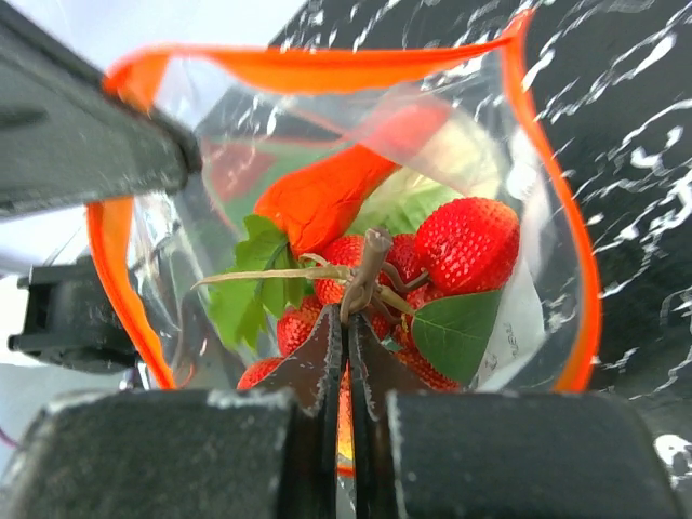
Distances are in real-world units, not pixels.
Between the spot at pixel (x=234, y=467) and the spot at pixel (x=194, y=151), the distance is 0.104m.
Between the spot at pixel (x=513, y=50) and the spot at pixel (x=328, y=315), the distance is 0.309m.
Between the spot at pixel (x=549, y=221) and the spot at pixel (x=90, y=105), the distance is 0.273m.
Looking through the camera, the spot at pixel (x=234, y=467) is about 0.035m away.
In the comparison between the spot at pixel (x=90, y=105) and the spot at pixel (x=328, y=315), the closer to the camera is the spot at pixel (x=90, y=105).
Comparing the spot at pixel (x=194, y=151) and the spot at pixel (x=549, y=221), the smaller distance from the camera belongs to the spot at pixel (x=194, y=151).
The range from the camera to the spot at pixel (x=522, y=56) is 0.332m.
